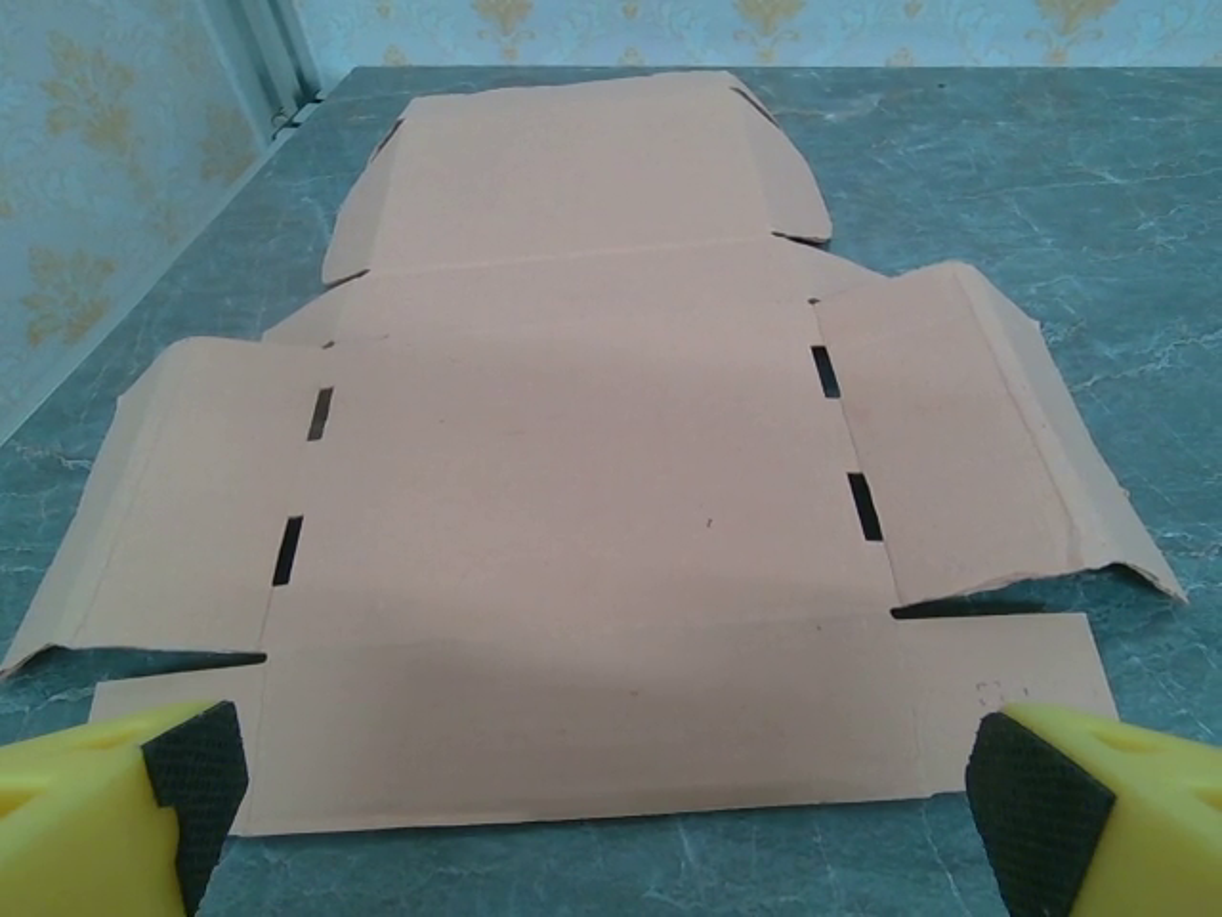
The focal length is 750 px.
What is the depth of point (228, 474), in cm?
20.6
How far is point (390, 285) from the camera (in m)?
0.25
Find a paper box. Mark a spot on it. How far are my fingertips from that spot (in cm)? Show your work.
Where the fingertips would meet: at (611, 738), depth: about 9.4 cm
Paper box: at (575, 497), depth: about 19.4 cm
Ahead = object depth - fingertip depth = 19.4 - 9.4 = 10.0 cm
Right of the fingertips: about -0.8 cm
Down from the fingertips: about -2.5 cm
Straight-line distance = sqrt(ahead^2 + right^2 + down^2) = sqrt(10.0^2 + (-0.8)^2 + (-2.5)^2) = 10.3 cm
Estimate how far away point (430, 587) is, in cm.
18.4
